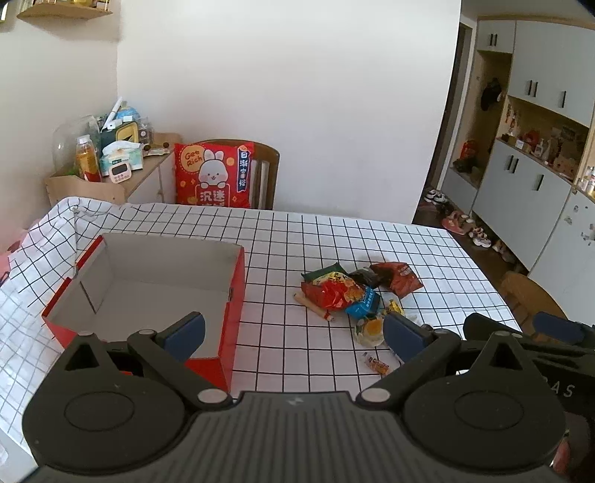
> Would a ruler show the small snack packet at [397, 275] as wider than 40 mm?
Yes.
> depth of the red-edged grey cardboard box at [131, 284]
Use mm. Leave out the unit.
467
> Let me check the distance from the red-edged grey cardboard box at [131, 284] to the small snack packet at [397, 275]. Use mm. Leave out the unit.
516
